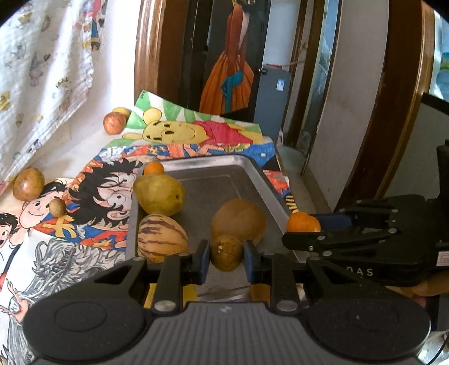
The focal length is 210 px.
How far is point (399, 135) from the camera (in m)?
0.546
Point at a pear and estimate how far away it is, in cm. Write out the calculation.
Position in the image: (158, 194)
Edge pixels: (142, 209), (173, 177)
Span in pixels = √((173 − 142)² + (209 − 177)²) = 45 px
Physical span ≈ 5.4 cm
Distance from the camera = focal length × physical span / span in pixels = 210 × 5.4 / 45 = 25.2 cm
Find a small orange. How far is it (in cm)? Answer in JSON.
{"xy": [153, 168], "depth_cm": 31.0}
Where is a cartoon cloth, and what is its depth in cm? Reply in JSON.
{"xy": [93, 180], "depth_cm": 30.4}
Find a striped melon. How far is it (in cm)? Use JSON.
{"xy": [162, 239], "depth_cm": 17.5}
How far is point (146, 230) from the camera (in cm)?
17.6
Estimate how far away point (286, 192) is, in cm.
32.9
